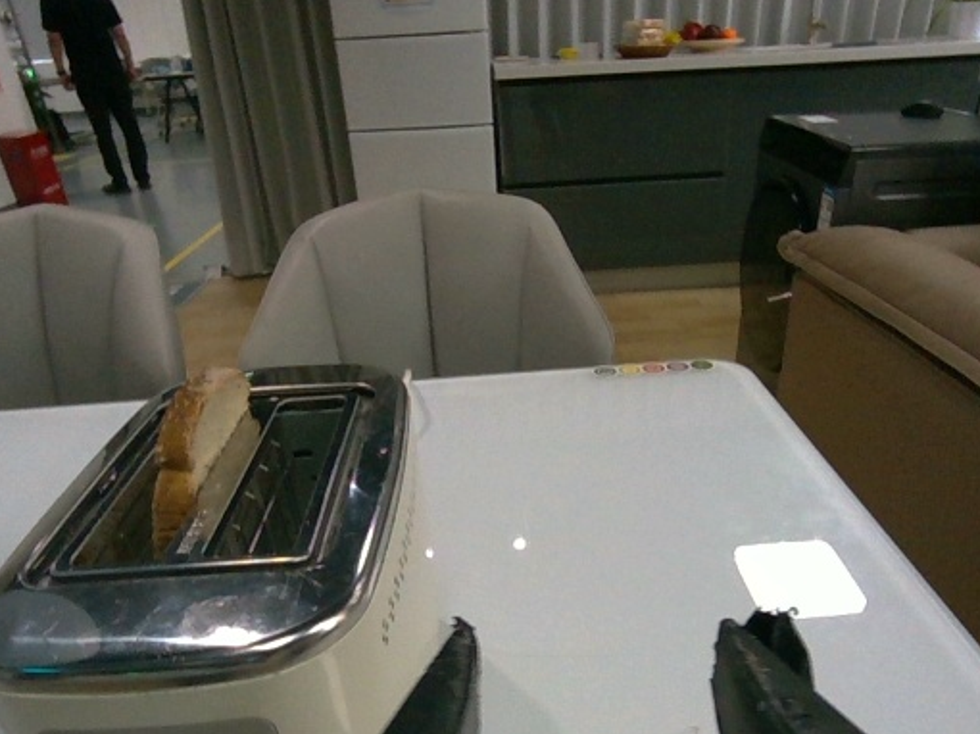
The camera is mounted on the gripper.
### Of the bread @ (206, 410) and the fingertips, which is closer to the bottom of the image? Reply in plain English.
The fingertips are closer to the bottom edge than the bread @ (206, 410).

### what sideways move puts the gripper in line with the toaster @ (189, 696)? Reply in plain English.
For the fingers to line up with the toaster @ (189, 696), the hand should shift 4.5 inches to the left.

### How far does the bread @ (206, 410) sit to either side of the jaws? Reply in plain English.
Seen from the wrist camera, the bread @ (206, 410) is offset from the fingertips by 5.6 inches to the left.

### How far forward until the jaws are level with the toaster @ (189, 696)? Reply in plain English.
The forward offset of the toaster @ (189, 696) from the gripper's fingertips along the gripper's pointing direction is 4.2 inches.

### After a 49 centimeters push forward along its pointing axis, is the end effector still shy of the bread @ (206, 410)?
no

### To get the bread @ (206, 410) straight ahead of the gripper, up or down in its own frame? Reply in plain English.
In the gripper's own frame, the vertical direction toward the bread @ (206, 410) is down.

